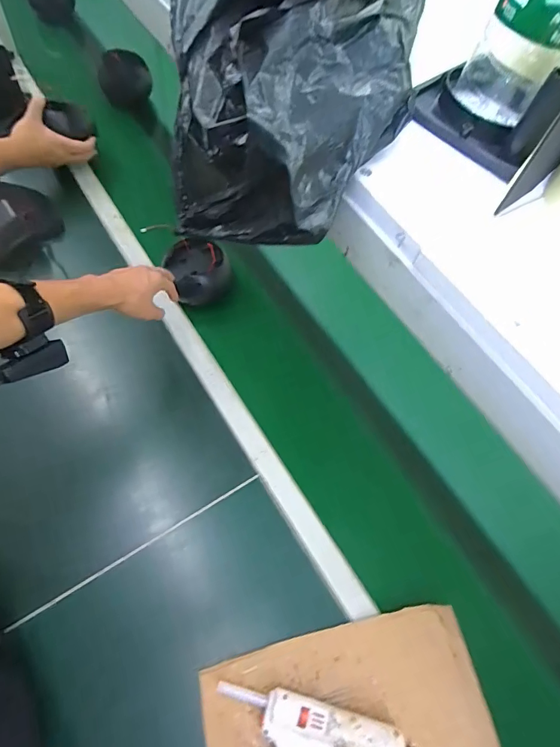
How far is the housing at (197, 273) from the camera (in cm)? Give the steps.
Endpoints: (196, 238), (196, 307)
Real span ≈ 13.3 cm
Span in pixels = 307 − 238 = 69 px
Focal length ≈ 410 px
Distance from the camera = focal length × real span / span in pixels = 410 × 13.3 / 69 = 79.0 cm
